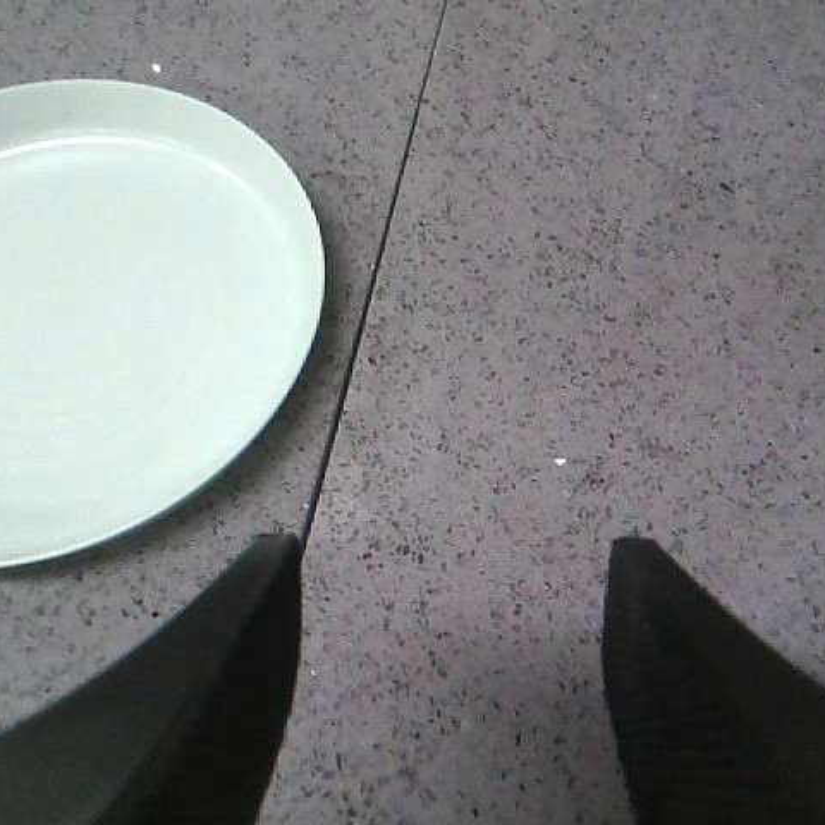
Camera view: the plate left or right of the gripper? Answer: left
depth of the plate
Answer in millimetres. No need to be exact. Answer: 305 mm
